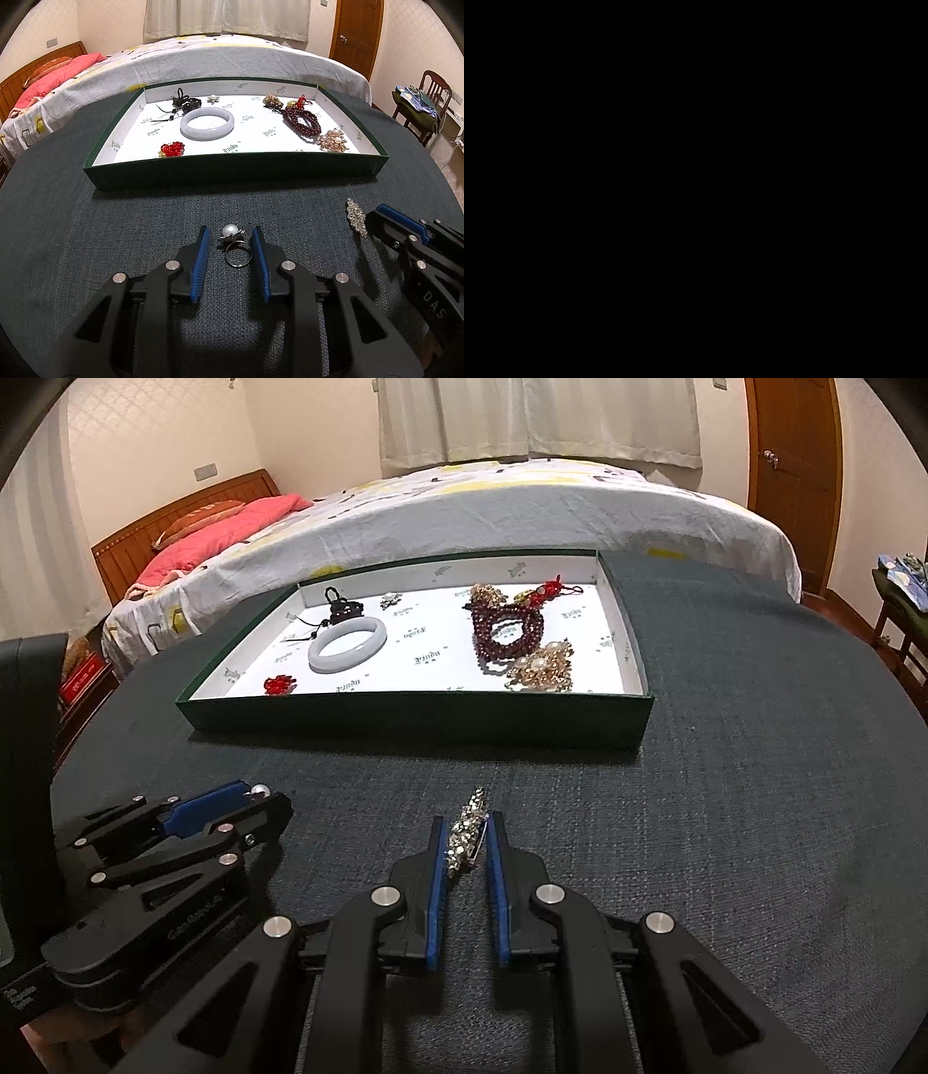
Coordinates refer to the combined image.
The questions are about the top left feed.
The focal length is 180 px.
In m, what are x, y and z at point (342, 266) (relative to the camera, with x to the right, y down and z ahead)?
(0.086, 0.061, 0.110)

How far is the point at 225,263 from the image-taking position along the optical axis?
4.54 inches

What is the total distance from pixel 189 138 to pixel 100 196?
0.394 feet

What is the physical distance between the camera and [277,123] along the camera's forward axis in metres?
0.23

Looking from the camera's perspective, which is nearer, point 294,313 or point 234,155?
point 294,313

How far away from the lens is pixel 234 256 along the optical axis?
0.390 ft

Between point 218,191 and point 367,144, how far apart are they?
0.20m

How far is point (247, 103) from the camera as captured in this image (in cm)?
26.4

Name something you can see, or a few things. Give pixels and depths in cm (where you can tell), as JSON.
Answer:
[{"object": "pale bangle", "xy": [206, 123]}, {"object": "bed", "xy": [232, 57], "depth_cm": 41.2}, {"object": "shallow green tray", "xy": [232, 170], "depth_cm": 14.4}, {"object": "dark fabric-covered worktop", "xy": [72, 232]}, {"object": "pearl ring", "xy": [232, 240]}, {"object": "black knotted cord", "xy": [185, 101]}]

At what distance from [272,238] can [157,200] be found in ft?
0.33

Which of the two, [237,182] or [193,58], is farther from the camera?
[193,58]

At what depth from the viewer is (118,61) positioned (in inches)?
20.21

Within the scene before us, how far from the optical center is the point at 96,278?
0.318 ft

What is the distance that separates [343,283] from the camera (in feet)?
0.20

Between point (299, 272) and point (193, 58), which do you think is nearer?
point (299, 272)

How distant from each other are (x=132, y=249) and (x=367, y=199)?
0.747 ft

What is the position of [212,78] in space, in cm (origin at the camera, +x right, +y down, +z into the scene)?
(-3.2, -18.6, 26.3)

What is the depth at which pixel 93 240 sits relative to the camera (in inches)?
4.59
